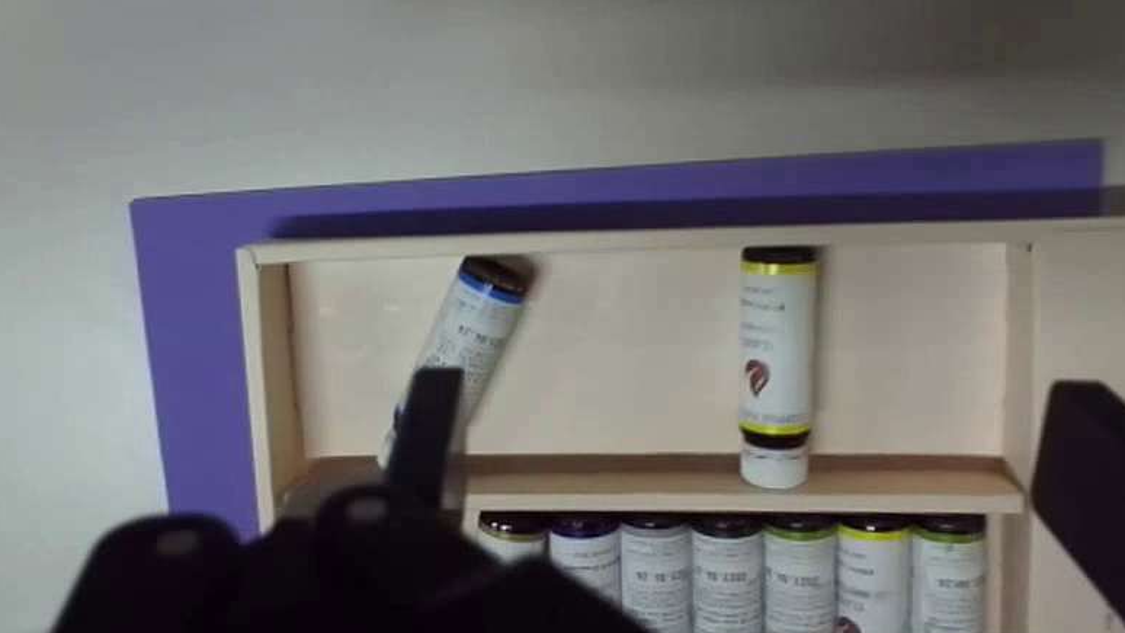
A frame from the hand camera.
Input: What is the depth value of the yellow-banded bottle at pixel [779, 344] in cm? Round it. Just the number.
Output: 34
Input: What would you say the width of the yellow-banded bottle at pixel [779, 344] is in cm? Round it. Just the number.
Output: 2
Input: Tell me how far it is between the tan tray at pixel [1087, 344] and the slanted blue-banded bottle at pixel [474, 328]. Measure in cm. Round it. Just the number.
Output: 19
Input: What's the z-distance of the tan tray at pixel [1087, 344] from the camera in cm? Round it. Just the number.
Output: 33
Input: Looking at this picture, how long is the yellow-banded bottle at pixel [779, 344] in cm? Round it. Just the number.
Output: 8
